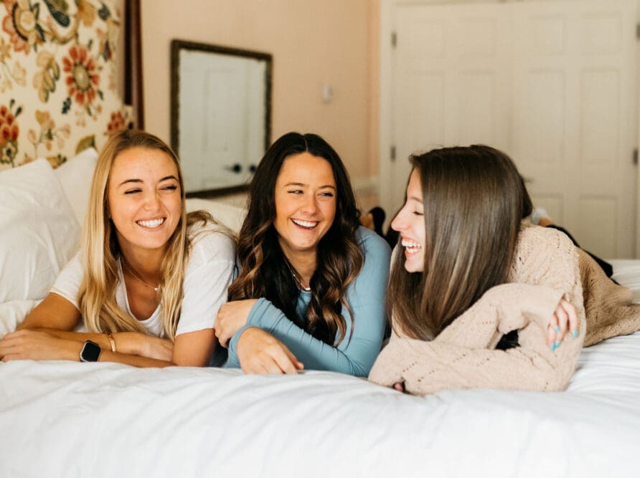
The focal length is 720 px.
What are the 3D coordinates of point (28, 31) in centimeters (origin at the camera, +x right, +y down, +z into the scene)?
(-92, -65, 226)

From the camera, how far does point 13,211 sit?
74.9 inches

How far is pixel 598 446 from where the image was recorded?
1163 mm

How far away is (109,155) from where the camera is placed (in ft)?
6.01

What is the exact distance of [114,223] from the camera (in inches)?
74.1

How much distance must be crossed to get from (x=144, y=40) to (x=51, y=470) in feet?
6.56

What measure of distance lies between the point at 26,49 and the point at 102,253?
84 cm

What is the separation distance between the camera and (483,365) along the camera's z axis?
4.56 feet

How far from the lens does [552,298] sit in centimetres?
136

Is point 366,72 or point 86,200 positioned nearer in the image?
point 86,200

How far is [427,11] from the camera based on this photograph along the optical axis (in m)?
4.62

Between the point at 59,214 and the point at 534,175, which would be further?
the point at 534,175

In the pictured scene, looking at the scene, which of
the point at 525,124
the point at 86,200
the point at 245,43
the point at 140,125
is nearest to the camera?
the point at 86,200

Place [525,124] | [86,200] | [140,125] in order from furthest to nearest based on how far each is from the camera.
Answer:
[525,124] → [140,125] → [86,200]

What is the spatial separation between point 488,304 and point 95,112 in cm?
173

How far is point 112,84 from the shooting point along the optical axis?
2.65m

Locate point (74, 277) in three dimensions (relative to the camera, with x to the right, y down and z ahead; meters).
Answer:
(-0.64, 0.10, 1.88)

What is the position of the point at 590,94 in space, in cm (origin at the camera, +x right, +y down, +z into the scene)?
(168, -90, 447)

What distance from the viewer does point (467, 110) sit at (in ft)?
15.2

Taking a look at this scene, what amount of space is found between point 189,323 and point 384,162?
3.24m

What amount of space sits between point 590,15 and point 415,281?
11.3 ft

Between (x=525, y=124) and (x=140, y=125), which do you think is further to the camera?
(x=525, y=124)

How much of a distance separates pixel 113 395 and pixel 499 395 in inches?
29.2
